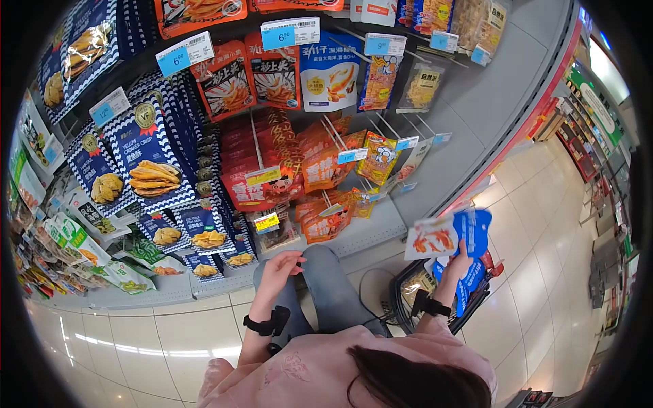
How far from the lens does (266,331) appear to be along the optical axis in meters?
0.336

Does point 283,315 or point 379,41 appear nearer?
point 379,41

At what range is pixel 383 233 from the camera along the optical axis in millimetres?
1070

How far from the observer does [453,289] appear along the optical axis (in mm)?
383

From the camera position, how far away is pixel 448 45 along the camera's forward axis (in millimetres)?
283

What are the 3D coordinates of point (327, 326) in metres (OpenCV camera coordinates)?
(0.003, 0.379, 0.535)

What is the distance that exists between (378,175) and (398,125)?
317 millimetres

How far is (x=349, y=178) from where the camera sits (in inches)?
46.08

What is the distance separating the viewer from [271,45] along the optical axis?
0.221 meters

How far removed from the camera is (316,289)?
57.8 centimetres

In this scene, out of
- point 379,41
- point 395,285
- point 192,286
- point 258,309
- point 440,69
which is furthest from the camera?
point 192,286

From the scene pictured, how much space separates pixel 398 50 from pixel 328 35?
9.46 inches

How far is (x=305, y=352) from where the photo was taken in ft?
0.838

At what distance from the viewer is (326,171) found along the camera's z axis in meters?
0.691

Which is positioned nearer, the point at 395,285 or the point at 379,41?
the point at 379,41

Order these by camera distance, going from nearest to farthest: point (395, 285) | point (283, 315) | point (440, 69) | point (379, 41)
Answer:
point (379, 41)
point (283, 315)
point (440, 69)
point (395, 285)

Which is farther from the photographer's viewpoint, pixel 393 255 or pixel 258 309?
pixel 393 255

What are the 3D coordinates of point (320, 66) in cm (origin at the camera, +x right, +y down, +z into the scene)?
(-1.5, -35.6, 48.2)

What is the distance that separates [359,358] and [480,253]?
1.304ft

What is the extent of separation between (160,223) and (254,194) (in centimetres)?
34.4

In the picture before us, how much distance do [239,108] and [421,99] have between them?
0.585 m

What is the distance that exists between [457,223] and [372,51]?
1.546ft

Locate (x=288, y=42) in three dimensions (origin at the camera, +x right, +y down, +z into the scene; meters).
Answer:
(-0.052, -0.215, 0.226)
